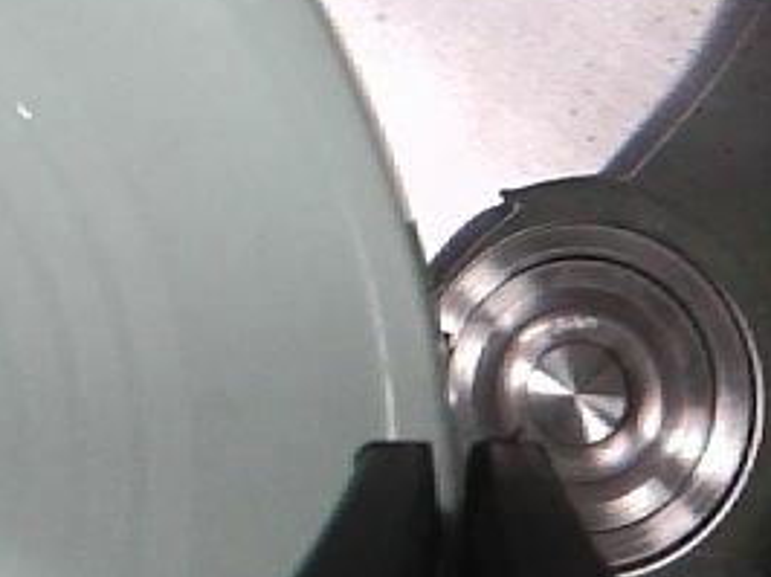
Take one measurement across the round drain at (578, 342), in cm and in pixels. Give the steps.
Actual span ≈ 11.0 cm
Opposite edges: (468, 246), (740, 482)
Span in the image = √((740 - 468)² + (482 - 246)²) = 360 px
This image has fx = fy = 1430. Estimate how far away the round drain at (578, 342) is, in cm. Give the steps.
Depth = focal length × actual span / span in the image = 1430 × 11.0 / 360 = 43.7 cm
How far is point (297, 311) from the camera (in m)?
0.131
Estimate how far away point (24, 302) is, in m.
0.141
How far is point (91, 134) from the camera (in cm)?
13.8
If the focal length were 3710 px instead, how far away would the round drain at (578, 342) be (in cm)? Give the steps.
Depth = focal length × actual span / span in the image = 3710 × 11.0 / 360 = 113.4 cm
